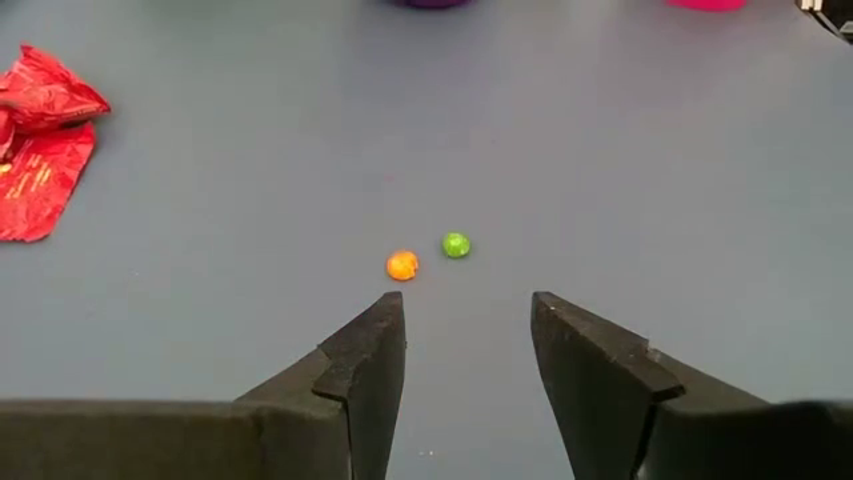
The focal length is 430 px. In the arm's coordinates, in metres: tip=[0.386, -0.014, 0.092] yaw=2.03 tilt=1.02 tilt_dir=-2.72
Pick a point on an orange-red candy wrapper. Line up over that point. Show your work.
Orange-red candy wrapper: pixel (51, 155)
Going straight down, the gripper lands at: (441, 427)
Gap right in the image ≈ -0.228 m
Gap up in the image ≈ 0.144 m
Image right, in the arm's axes = (cos(yaw), sin(yaw)) = (cos(2.03), sin(2.03)) = (-0.443, 0.896)
Image up, in the arm's axes = (-sin(yaw), cos(yaw)) = (-0.896, -0.443)
Move = gap right * image right + gap up * image up = -0.228 * (-0.443, 0.896) + 0.144 * (-0.896, -0.443) = (-0.028, -0.268) m
New position = tip + move = (0.386, -0.014) + (-0.028, -0.268) = (0.358, -0.282) m
Length of the move = sqrt((-0.028)^2 + (-0.268)^2) = 0.269 m
Already lined up (within 0.02 m)? 0.269 >= 0.02, so no
